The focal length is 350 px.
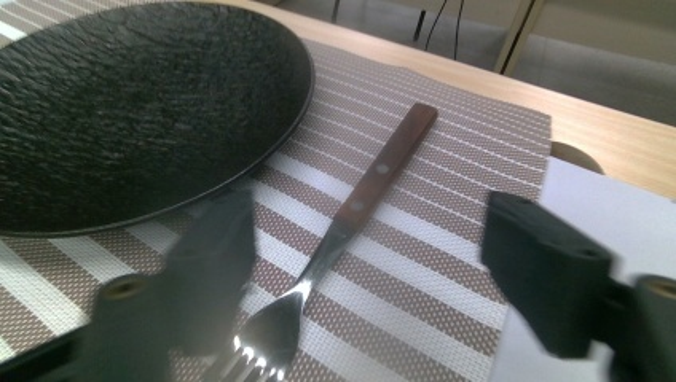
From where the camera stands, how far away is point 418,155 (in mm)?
192

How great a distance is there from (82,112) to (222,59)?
89mm

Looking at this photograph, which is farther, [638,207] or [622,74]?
[622,74]

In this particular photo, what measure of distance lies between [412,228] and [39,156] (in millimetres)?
192

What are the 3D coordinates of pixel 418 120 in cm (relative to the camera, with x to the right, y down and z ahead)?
(4.7, -4.1, 20.0)

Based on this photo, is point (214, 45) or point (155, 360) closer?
point (155, 360)

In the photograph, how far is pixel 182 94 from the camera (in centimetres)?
21.3

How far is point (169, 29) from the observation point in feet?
0.817

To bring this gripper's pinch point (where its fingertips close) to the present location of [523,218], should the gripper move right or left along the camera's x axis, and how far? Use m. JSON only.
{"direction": "right", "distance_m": 0.035}

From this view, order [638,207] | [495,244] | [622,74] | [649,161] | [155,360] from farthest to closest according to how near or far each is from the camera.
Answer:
[622,74] → [649,161] → [638,207] → [495,244] → [155,360]

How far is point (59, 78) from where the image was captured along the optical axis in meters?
0.218

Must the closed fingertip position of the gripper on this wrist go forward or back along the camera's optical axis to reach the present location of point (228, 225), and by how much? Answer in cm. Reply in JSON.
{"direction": "back", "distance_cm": 3.2}

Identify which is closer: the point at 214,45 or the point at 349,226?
the point at 349,226

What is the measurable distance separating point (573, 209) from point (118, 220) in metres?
0.205

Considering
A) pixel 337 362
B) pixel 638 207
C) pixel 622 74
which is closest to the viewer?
pixel 337 362

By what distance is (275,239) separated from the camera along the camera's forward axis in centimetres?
15.8

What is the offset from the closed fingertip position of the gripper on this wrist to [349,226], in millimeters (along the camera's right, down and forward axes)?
(-3, 10, 49)

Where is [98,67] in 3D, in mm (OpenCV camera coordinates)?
(-158, -81, 227)

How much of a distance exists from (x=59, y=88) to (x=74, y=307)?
0.150m

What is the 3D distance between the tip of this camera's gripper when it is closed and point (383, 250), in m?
0.048

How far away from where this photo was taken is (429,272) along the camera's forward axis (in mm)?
148

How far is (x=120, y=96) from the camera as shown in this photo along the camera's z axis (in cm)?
21.2

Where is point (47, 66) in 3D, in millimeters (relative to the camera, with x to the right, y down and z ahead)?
(-187, -80, 222)

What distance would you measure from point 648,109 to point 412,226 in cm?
118.5

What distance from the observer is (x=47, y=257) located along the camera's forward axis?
151mm

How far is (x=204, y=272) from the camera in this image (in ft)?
0.222

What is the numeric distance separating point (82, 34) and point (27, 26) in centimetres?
8.2
